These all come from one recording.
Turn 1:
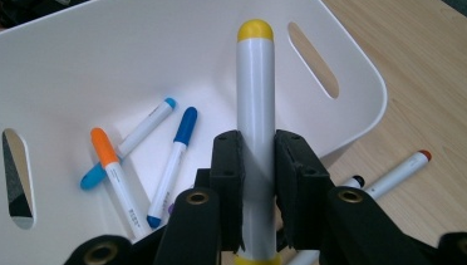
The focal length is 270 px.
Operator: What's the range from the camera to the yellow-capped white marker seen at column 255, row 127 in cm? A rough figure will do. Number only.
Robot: 10
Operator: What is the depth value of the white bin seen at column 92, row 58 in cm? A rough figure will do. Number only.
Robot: 25
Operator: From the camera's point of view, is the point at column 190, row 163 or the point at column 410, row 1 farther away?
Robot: point at column 410, row 1
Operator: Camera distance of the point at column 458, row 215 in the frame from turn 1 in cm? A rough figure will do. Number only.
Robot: 27
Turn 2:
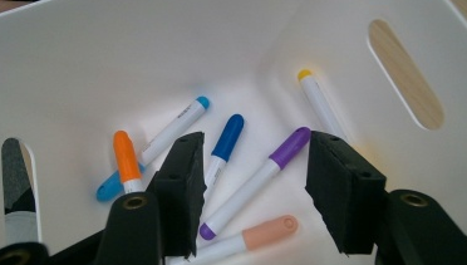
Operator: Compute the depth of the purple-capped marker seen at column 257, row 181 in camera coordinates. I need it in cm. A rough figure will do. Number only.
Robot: 25
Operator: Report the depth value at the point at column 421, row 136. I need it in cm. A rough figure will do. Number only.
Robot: 18
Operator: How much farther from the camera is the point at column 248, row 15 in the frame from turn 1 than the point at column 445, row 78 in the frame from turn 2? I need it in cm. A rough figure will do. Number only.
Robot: 13
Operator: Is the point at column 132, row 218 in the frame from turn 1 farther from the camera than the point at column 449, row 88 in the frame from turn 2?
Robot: yep
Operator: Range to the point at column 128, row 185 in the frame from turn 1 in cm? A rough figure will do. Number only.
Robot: 28
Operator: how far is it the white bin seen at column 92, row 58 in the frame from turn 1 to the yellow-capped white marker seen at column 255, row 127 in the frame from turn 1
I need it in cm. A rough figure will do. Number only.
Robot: 21
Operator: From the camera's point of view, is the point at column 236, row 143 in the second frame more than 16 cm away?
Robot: yep
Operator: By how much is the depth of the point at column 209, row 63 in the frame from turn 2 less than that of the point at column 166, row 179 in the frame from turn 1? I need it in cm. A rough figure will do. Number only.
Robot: 4
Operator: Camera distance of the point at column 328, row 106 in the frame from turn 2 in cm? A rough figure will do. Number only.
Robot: 26
